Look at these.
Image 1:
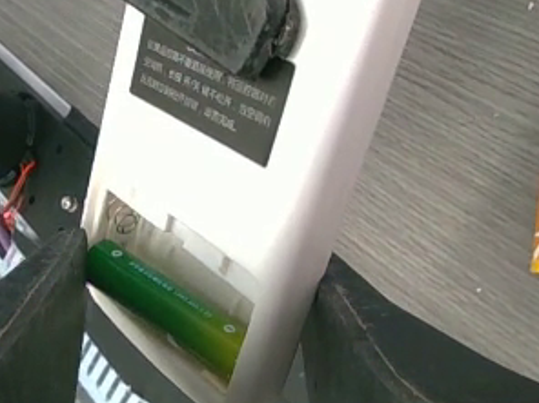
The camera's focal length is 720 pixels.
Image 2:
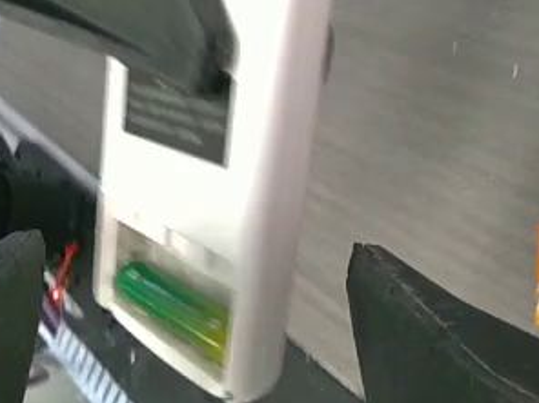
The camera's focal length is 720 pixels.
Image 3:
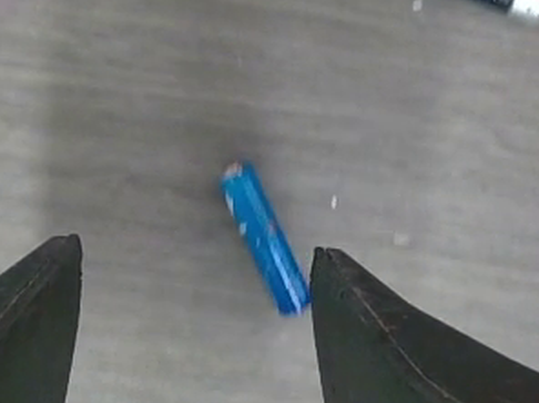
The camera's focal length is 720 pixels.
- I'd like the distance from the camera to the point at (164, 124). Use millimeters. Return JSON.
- {"result_mm": 191}
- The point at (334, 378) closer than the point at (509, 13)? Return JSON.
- {"result": true}
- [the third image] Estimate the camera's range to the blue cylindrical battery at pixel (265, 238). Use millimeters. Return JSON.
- {"result_mm": 189}
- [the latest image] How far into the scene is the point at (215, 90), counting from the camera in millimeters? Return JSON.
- {"result_mm": 191}
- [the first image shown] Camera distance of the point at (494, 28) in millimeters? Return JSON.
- {"result_mm": 320}
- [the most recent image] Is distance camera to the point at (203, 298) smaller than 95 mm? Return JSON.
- {"result": false}
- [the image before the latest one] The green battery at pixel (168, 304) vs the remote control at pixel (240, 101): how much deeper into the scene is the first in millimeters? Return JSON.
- {"result_mm": 27}
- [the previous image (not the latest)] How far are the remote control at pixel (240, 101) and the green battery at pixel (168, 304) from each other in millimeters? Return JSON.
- {"result_mm": 51}
